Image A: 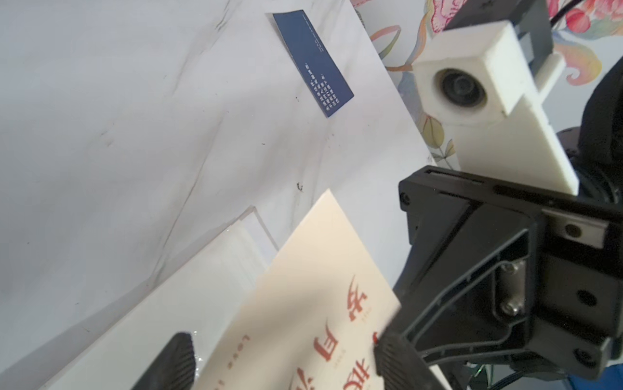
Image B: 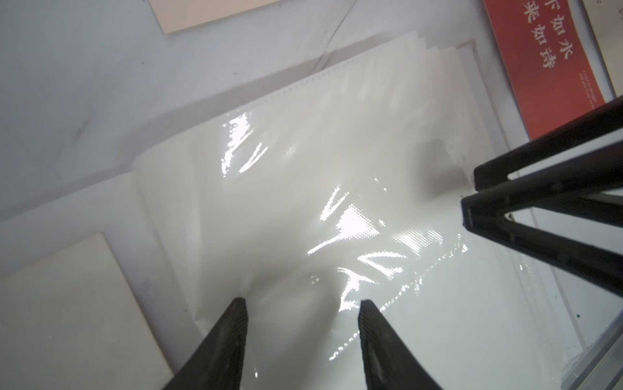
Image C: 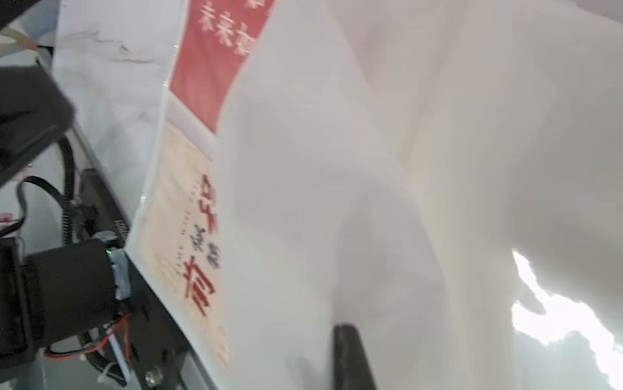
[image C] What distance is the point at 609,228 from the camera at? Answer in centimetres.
11.8
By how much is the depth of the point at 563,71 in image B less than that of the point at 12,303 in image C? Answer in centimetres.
12.4
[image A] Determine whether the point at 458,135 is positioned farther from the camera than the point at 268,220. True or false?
false
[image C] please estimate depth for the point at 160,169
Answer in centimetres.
29.9
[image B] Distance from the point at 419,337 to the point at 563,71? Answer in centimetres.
23.5
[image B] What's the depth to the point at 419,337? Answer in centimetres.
12.9
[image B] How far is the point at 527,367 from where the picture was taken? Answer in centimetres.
14.7
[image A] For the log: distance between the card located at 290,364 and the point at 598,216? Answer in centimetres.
12.8
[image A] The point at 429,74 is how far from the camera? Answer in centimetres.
12.3
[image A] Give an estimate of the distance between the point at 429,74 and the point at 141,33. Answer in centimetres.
25.5
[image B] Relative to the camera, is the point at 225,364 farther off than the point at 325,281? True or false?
false
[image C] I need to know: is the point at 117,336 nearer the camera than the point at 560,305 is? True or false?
false
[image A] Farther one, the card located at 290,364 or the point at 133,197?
point at 133,197
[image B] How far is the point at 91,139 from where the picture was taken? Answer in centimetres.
9.9
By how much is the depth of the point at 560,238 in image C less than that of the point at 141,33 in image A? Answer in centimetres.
14.0
